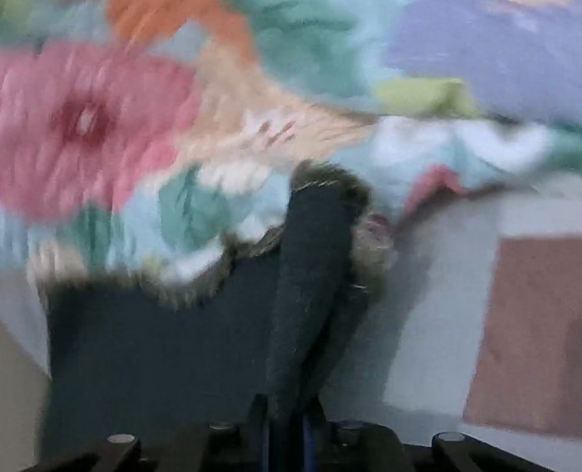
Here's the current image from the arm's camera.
(1) distance from camera to the spot at (161, 202)? I need it in inches. Round it.
Solution: Close to 11 inches.
(2) Not the pixel distance, the real one: how far is the spot at (133, 144) from the spot at (499, 90)? I need it in inches. Round it.
Solution: Close to 9 inches.
(3) What is the Euclidean distance between the spot at (540, 72) and the spot at (87, 272)? I need it in inches. Round it.
Solution: roughly 11 inches
